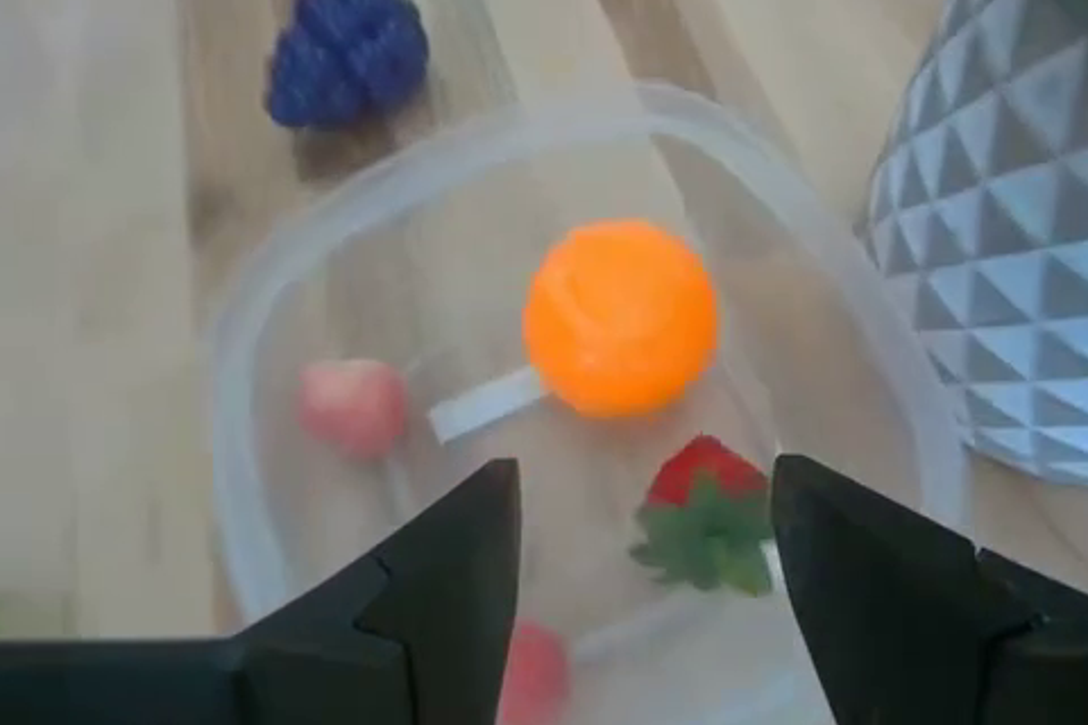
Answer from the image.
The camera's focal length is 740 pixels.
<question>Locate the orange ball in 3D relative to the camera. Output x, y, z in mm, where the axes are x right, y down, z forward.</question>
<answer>(11, -10, 184)</answer>
